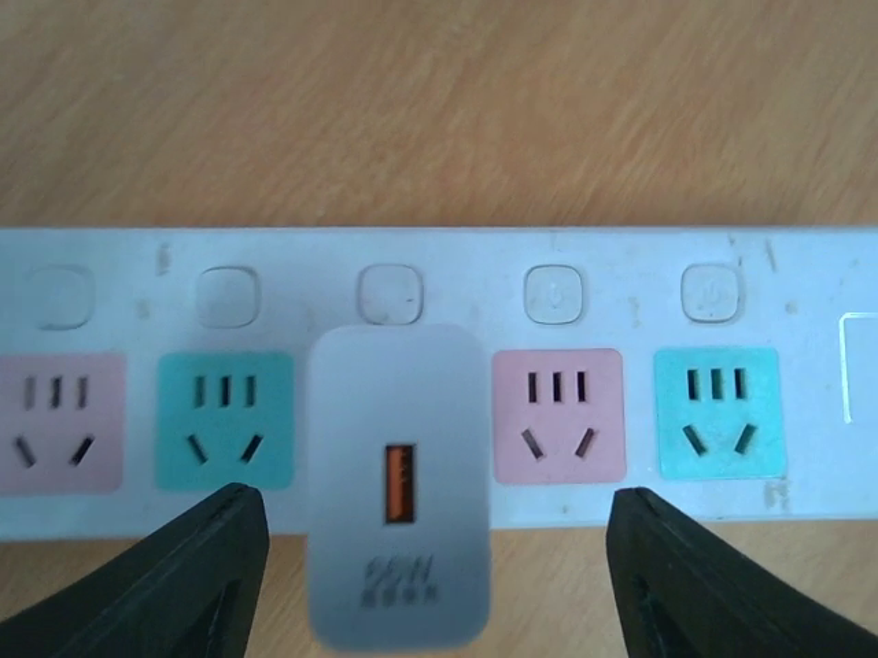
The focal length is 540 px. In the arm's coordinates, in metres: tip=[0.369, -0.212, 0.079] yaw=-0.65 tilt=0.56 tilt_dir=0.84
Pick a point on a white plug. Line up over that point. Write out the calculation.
White plug: at (398, 480)
Going straight down, the gripper lands at: (438, 514)
Offset right in the image ≈ -0.006 m
Offset up in the image ≈ 0.008 m
Image right, in the arm's axes = (cos(yaw), sin(yaw)) = (cos(-0.65), sin(-0.65)) = (0.796, -0.605)
Image up, in the arm's axes = (-sin(yaw), cos(yaw)) = (0.605, 0.796)
Move = offset right · image right + offset up · image up = -0.006 · (0.796, -0.605) + 0.008 · (0.605, 0.796) = (0.000, 0.010) m
Goal = tip + move = (0.369, -0.212) + (0.000, 0.010) = (0.369, -0.202) m
Distance to move = √(0.000² + 0.010²) = 0.010 m
Lined up before moving (within 0.02 m)? 0.010 < 0.02, so yes
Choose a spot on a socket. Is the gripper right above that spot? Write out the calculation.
Socket: at (768, 274)
Going straight down, the gripper lands at: (438, 514)
Offset right in the image ≈ 0.088 m
Offset up in the image ≈ 0.052 m
Image right, in the arm's axes = (cos(yaw), sin(yaw)) = (cos(-0.65), sin(-0.65)) = (0.796, -0.605)
Image up, in the arm's axes = (-sin(yaw), cos(yaw)) = (0.605, 0.796)
Move = offset right · image right + offset up · image up = 0.088 · (0.796, -0.605) + 0.052 · (0.605, 0.796) = (0.102, -0.012) m
Goal = tip + move = (0.369, -0.212) + (0.102, -0.012) = (0.471, -0.224) m
Distance to move = √(0.102² + (-0.012)²) = 0.103 m
Lined up (within 0.02 m)? 0.103 ≥ 0.02, so no
